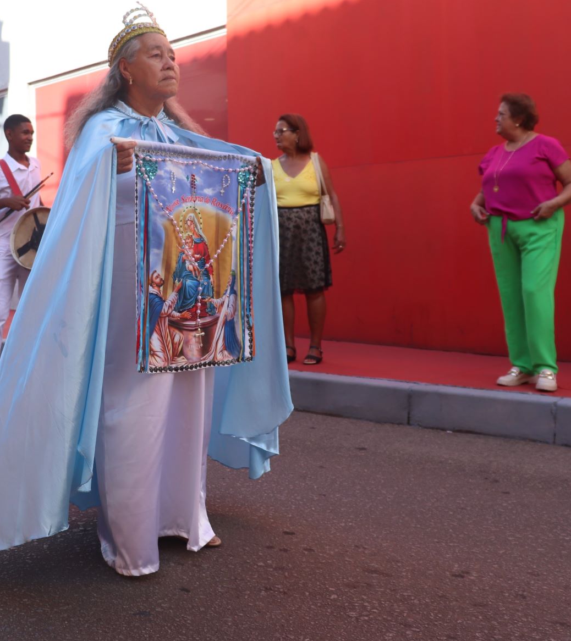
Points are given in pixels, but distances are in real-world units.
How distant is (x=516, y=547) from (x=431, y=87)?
533 cm

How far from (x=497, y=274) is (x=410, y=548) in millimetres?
3137

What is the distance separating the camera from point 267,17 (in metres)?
9.28

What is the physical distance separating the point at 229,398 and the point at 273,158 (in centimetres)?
567

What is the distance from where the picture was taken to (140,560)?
9.89ft

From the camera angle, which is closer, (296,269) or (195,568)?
(195,568)

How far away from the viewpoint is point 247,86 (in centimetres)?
951

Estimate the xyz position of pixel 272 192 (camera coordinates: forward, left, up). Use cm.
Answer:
(344, 5, 48)

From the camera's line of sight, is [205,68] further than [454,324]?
Yes

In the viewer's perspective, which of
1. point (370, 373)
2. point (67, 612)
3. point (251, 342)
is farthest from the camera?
point (370, 373)

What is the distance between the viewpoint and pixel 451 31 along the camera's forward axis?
25.4 feet

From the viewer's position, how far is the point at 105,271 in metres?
2.94

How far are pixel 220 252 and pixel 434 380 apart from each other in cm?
342

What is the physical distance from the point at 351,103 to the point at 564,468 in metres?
4.77

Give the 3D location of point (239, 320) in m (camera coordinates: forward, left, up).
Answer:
(3.31, 0.17, 0.00)

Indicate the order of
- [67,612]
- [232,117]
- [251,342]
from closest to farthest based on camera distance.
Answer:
[67,612]
[251,342]
[232,117]

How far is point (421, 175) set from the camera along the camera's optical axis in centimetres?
801

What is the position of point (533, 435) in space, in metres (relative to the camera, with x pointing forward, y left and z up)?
(5.39, -1.45, -0.68)

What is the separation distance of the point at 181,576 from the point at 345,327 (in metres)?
5.78

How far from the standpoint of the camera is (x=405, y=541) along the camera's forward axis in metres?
3.48

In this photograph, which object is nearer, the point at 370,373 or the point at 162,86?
the point at 162,86

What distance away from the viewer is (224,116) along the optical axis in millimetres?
10067

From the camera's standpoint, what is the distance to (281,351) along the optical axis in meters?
3.52
